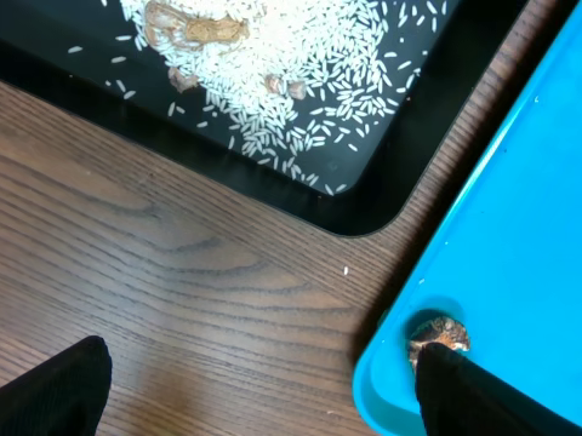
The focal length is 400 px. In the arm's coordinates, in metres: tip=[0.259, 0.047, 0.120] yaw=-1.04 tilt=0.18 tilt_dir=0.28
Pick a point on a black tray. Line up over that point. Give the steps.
Black tray: at (10, 36)
Going straight down, the gripper lands at: (254, 215)
Gap right in the picture: about -0.117 m
Gap up in the picture: about 0.089 m
Picture right, in the arm's axes = (cos(yaw), sin(yaw)) = (cos(-1.04), sin(-1.04)) = (0.506, -0.862)
Picture up, in the arm's axes = (-sin(yaw), cos(yaw)) = (0.862, 0.506)
Move = gap right * picture right + gap up * picture up = -0.117 * (0.506, -0.862) + 0.089 * (0.862, 0.506) = (0.018, 0.146) m
New position = tip + move = (0.259, 0.047) + (0.018, 0.146) = (0.277, 0.193) m
Distance to move = sqrt(0.018^2 + 0.146^2) = 0.147 m
Lined up before moving (within 0.02 m)? 0.147 >= 0.02, so no
